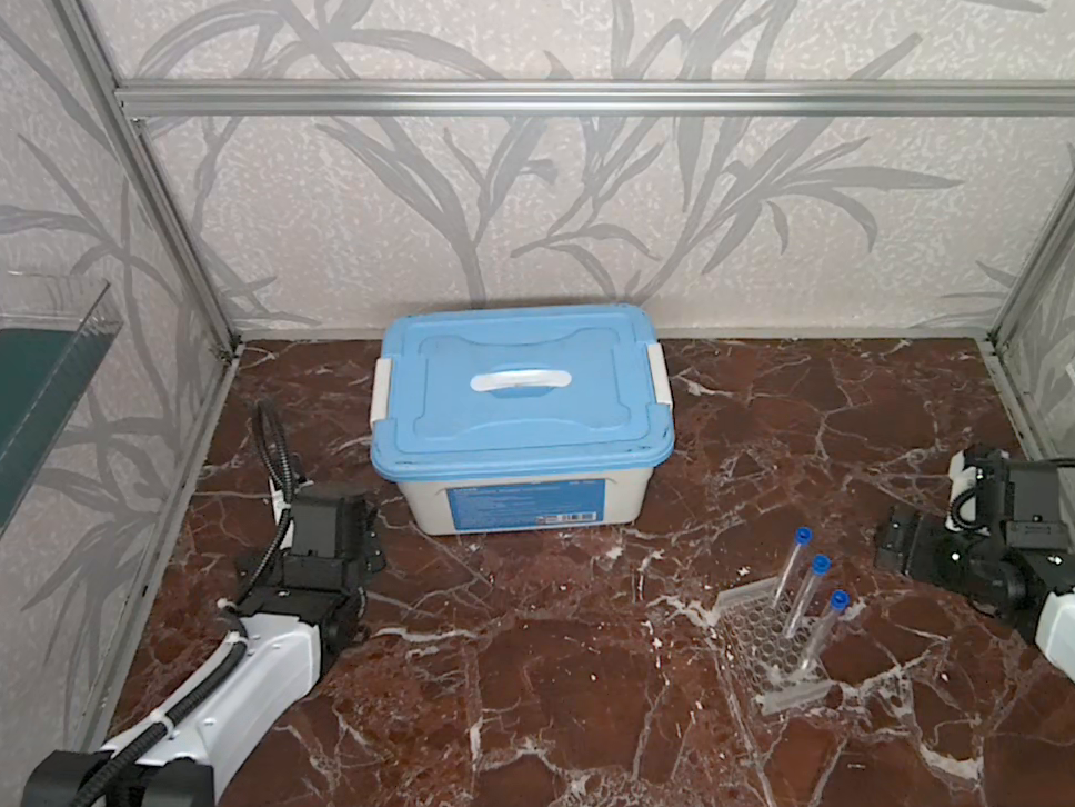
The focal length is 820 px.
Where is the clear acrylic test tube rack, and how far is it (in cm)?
(787, 673), 90.1 cm
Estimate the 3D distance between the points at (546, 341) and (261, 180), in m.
0.44
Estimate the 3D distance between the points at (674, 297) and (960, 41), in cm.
48.9
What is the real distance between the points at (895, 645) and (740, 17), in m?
0.73
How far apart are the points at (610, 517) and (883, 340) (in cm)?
54.1
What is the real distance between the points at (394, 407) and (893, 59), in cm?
70.6
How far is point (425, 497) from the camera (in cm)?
93.5
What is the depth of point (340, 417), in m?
1.15
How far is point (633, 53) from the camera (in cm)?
95.5
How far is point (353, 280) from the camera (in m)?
1.20
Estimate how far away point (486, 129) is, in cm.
102.8
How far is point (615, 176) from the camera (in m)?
1.08
